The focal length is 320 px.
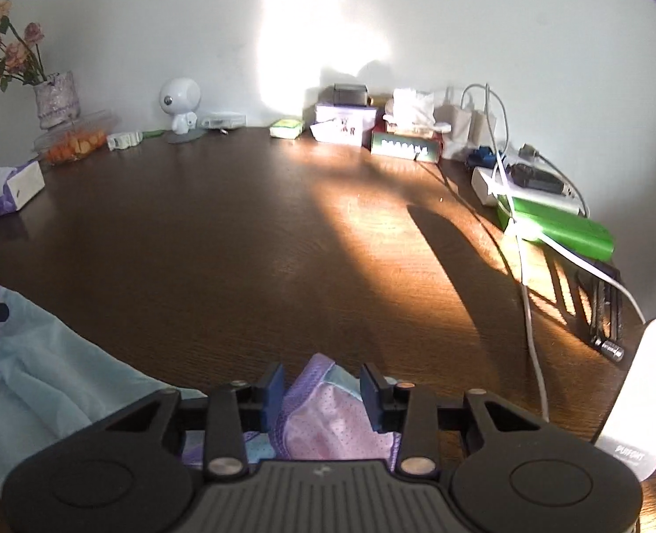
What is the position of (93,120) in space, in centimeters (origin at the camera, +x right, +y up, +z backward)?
(-57.3, 37.8, -59.9)

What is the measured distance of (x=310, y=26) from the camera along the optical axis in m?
0.468

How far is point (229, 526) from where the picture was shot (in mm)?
36

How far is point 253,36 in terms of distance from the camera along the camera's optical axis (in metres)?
0.501

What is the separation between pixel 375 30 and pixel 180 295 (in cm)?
51.1

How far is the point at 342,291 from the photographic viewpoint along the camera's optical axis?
0.819 ft

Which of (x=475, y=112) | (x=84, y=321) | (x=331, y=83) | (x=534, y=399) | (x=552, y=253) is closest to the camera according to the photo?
(x=534, y=399)

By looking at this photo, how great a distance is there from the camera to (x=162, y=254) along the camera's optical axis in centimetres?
28.5

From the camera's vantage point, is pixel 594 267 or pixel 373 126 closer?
pixel 594 267

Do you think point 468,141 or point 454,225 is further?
point 468,141

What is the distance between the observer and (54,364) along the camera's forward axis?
0.170 meters

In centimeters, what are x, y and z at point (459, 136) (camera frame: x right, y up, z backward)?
(20.7, 21.0, -46.3)

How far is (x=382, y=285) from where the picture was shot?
10.04 inches

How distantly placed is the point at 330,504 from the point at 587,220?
1.417 ft

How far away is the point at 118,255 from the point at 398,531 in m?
0.341

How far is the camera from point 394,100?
0.437 m

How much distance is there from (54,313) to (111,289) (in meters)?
0.068
